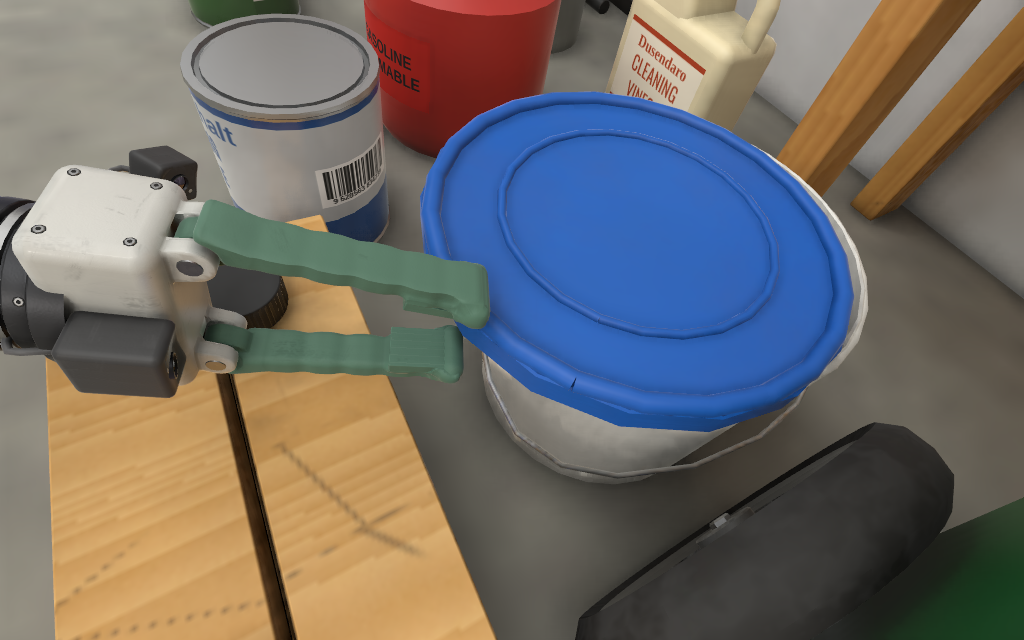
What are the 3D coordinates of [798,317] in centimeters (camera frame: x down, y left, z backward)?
(-0.1, -16.8, -30.4)

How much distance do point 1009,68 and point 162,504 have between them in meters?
0.887

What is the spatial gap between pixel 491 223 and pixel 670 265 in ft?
0.366

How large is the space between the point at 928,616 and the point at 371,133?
0.513m

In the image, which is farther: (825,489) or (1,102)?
(1,102)

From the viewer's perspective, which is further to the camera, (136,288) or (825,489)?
(825,489)

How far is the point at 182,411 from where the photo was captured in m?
0.308

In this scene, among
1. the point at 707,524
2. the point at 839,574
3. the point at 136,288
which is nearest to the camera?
the point at 136,288

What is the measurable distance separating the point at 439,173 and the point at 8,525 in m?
0.423

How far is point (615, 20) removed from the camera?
3.369 feet

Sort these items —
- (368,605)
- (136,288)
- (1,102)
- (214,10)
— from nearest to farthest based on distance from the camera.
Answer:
(136,288), (368,605), (1,102), (214,10)

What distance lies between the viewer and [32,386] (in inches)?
17.92

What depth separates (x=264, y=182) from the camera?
18.76 inches

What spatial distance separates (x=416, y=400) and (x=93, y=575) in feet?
0.895

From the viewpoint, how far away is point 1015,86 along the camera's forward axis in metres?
0.621

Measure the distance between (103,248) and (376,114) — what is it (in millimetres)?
357

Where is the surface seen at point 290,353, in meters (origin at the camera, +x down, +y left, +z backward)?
(0.018, 0.116, -0.271)

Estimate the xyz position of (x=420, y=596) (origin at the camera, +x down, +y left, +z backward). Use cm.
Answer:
(14.4, 4.8, -27.0)

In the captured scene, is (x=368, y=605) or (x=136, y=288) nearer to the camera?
(x=136, y=288)

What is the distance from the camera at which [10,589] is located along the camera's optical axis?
1.215ft

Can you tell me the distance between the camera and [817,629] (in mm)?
219

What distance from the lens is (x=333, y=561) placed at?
0.274 metres

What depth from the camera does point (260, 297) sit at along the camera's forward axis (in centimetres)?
33.3
